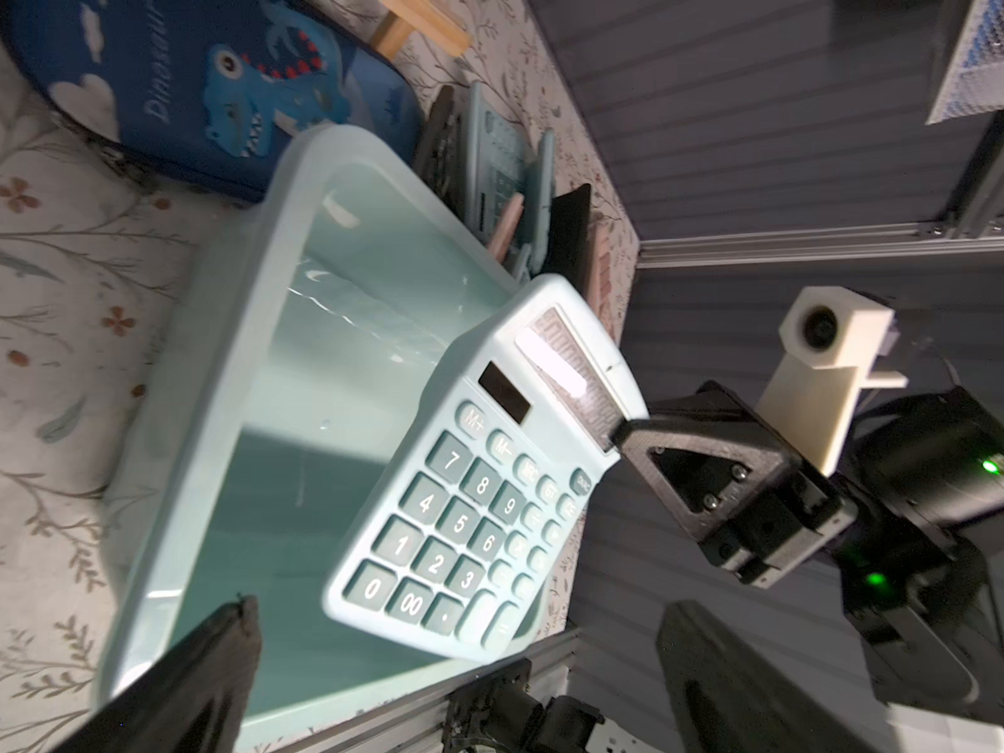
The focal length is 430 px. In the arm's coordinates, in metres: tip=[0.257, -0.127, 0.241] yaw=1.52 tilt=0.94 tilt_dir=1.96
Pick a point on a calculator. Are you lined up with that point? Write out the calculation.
Calculator: pixel (478, 489)
Going straight down, the gripper lands at: (135, 446)
Offset right in the picture ≈ 0.065 m
Offset up in the picture ≈ 0.001 m
Picture right, in the arm's axes = (cos(yaw), sin(yaw)) = (cos(1.52), sin(1.52)) = (0.051, 0.999)
Picture up, in the arm's axes = (-sin(yaw), cos(yaw)) = (-0.999, 0.051)
Move = offset right × picture right + offset up × picture up = 0.065 × (0.051, 0.999) + 0.001 × (-0.999, 0.051) = (0.002, 0.065) m
Goal = tip + move = (0.257, -0.127) + (0.002, 0.065) = (0.259, -0.062) m
Length of the move = √(0.002² + 0.065²) = 0.065 m
Lined up (within 0.02 m)? 0.065 ≥ 0.02, so no
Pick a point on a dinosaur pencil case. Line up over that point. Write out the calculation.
Dinosaur pencil case: pixel (212, 85)
Going straight down, the gripper lands at: (135, 446)
Offset right in the picture ≈ 0.034 m
Offset up in the picture ≈ 0.175 m
Picture right, in the arm's axes = (cos(yaw), sin(yaw)) = (cos(1.52), sin(1.52)) = (0.051, 0.999)
Picture up, in the arm's axes = (-sin(yaw), cos(yaw)) = (-0.999, 0.051)
Move = offset right × picture right + offset up × picture up = 0.034 × (0.051, 0.999) + 0.175 × (-0.999, 0.051) = (-0.173, 0.043) m
Goal = tip + move = (0.257, -0.127) + (-0.173, 0.043) = (0.084, -0.084) m
Length of the move = √((-0.173)² + 0.043²) = 0.178 m
Lined up before the move (within 0.02 m)? 0.178 ≥ 0.02, so no
